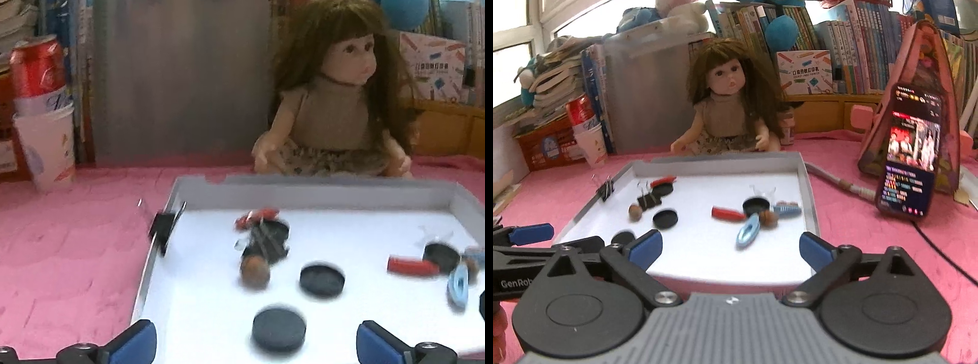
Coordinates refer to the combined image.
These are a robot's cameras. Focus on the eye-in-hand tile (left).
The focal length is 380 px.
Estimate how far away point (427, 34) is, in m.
0.486
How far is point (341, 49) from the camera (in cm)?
36.0
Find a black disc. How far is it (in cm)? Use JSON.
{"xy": [278, 329], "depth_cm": 22.6}
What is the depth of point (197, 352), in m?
0.219
